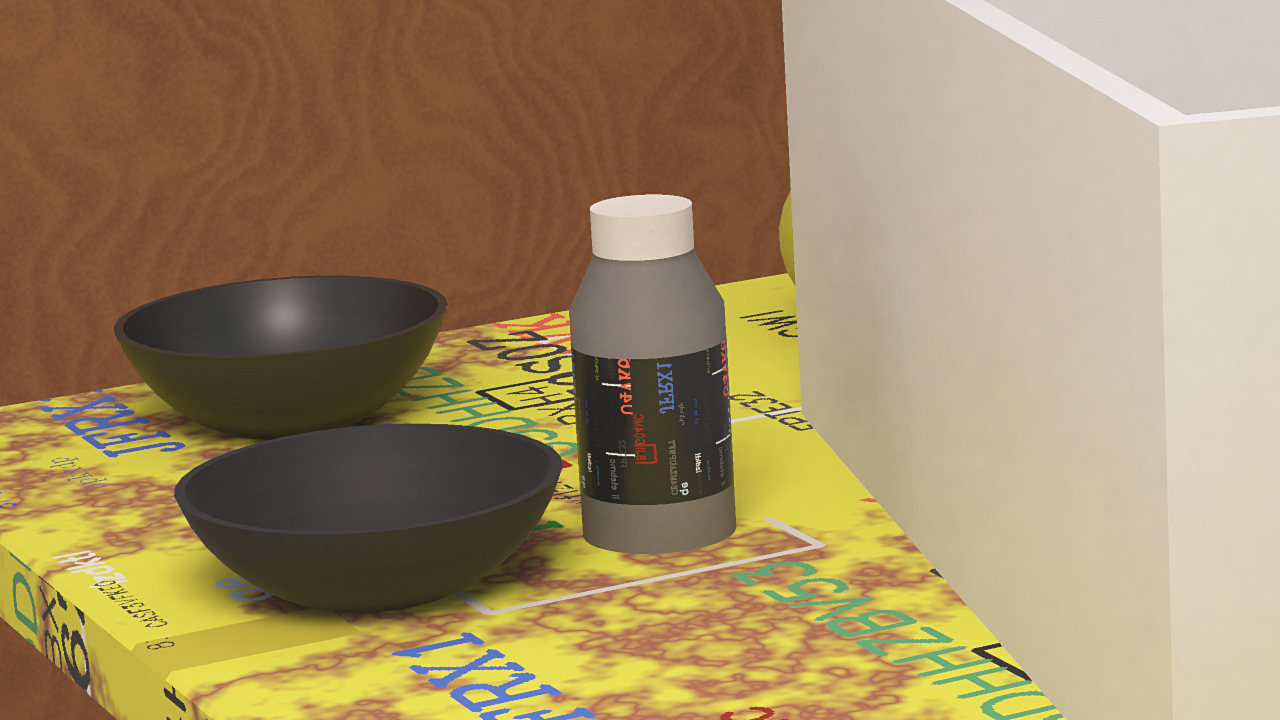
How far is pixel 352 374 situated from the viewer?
126.7cm

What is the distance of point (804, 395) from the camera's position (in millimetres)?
1278

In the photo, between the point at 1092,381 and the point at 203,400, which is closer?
the point at 1092,381

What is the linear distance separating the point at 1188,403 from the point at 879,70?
0.883 ft

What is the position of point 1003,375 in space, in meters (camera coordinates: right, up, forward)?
(0.095, -0.004, 1.018)

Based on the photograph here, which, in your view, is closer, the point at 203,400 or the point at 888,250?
the point at 888,250

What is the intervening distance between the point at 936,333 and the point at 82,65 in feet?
1.95

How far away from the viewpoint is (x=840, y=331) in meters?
1.21

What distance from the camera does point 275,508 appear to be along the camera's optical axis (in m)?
1.16

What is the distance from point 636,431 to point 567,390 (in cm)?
19.7

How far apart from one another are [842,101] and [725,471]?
0.391 ft

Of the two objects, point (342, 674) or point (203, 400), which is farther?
point (203, 400)

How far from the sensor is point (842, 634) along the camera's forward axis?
1065 millimetres

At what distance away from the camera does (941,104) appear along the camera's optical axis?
41.53 inches

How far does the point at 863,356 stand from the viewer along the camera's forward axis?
1183 mm

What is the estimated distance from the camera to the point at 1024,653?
1.02m

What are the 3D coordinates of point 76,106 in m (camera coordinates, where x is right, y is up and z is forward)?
(-0.229, 0.103, 1.584)

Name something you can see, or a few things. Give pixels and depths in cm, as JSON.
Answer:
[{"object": "bowl", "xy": [371, 497], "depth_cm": 116.9}]
